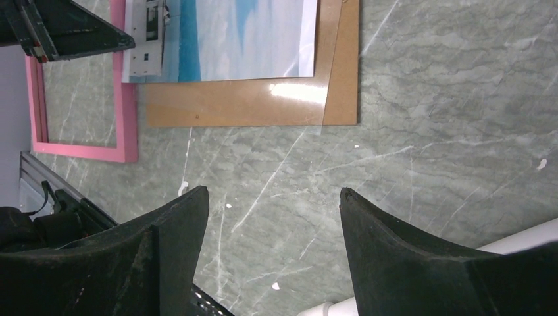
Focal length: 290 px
**Question:** The spot at pixel (292, 95) or the spot at pixel (425, 241), farther from camera?
**Answer:** the spot at pixel (292, 95)

**Question:** Given the spot at pixel (401, 175) and the spot at pixel (154, 174), return the one farther from the camera.
**Answer:** the spot at pixel (154, 174)

**Question:** Could you check which is nearer to the camera, the spot at pixel (329, 33) or the spot at pixel (286, 243)?
**Answer:** the spot at pixel (329, 33)

**Question:** Guess how far the spot at pixel (481, 106) is from the lens.
**Answer:** ~20.8 cm

**Question:** Estimate the real-world distance between the spot at pixel (329, 33) and the spot at pixel (425, 241).
**Answer:** ~22.5 cm

